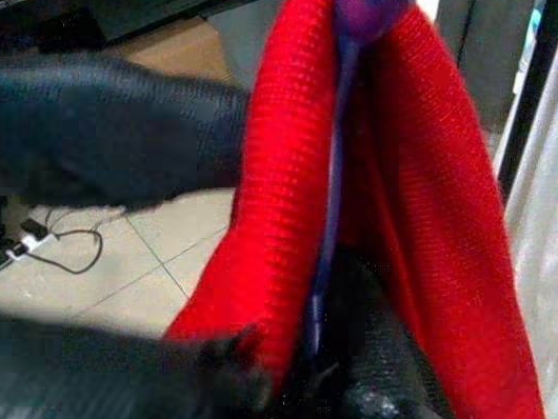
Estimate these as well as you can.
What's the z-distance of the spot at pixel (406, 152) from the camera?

2.8 inches

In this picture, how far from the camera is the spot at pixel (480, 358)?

3.5 inches

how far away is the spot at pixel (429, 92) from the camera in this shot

2.6 inches

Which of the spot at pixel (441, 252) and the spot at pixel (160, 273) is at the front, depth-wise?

the spot at pixel (441, 252)

